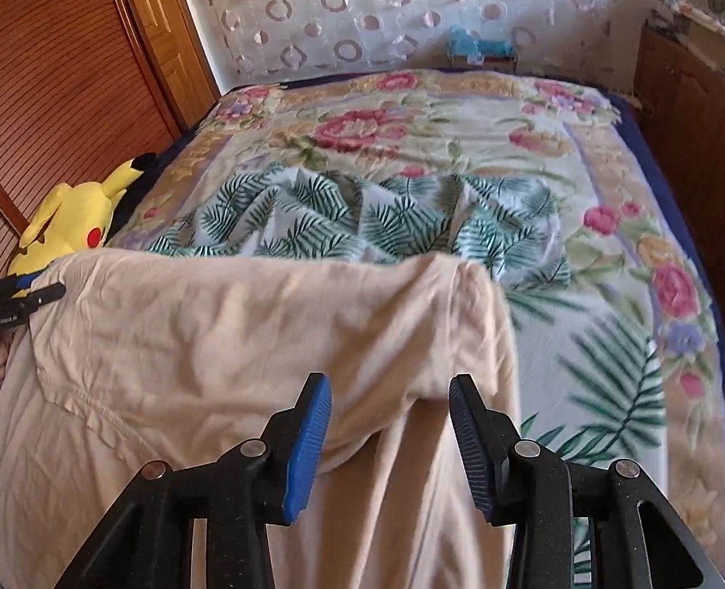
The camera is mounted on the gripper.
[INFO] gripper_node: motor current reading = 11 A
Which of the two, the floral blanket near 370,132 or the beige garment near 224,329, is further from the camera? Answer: The floral blanket.
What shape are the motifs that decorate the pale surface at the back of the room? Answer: Circles and rings
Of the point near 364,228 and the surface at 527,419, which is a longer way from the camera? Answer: The point near 364,228.
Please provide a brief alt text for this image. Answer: Black robot grippers positioned over beige fabric on a bed.
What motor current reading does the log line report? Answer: The log line reports a motor current reading of 11 A.
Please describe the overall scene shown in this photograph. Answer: A bed with a floral cover fills most of the view, with white fabric bearing green leaves and a beige cloth item lying on it. Black gripper jaws extend into the foreground, and another black gripper is partly visible at the left edge. A yellow plush toy sits on the left, near reddish-brown slatted panelling.
